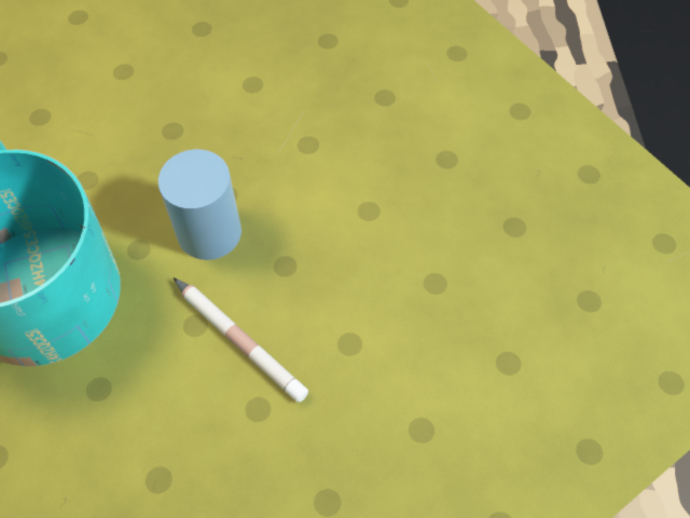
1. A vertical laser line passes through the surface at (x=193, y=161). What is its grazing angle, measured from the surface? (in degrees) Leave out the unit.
90
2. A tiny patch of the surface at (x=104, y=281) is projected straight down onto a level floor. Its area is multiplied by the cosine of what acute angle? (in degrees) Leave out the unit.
88
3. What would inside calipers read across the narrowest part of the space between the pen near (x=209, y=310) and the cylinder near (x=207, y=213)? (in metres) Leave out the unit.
0.017
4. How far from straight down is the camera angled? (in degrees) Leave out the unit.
29
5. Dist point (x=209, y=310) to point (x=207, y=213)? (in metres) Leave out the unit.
0.053
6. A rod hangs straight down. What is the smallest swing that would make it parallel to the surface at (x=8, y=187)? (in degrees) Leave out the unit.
1
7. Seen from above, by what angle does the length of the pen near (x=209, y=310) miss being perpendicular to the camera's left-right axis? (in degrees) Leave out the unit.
46
